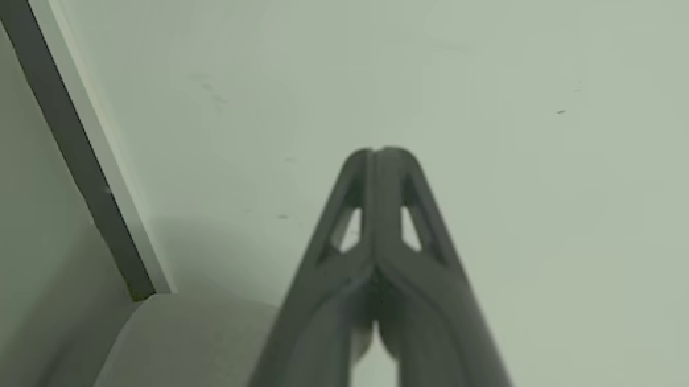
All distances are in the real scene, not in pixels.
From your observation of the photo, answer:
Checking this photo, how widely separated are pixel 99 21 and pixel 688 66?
67.9 centimetres

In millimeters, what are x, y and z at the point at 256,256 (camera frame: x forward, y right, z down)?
(962, -127, 94)

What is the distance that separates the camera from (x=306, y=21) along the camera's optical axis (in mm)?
720

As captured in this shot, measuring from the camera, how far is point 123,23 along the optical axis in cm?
78.4

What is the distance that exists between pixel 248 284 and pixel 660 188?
0.593 m

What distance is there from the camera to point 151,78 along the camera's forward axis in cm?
82.4

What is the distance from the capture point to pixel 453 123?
746 millimetres

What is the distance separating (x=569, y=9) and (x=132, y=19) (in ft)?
1.667

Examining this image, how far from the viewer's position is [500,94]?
0.708 m

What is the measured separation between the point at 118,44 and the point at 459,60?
0.427 metres

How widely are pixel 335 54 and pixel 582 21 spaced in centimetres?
27.2

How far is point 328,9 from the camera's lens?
0.705 m

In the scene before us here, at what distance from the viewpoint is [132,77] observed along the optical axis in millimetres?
829

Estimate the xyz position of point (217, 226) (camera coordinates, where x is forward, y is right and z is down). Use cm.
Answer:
(94.7, -18.3, 4.8)

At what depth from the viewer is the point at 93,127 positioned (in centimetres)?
86.8

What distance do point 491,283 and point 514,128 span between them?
9.55 inches

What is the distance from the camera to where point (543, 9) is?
2.091 ft

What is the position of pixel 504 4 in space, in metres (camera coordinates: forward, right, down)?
(0.647, 0.167, -0.195)
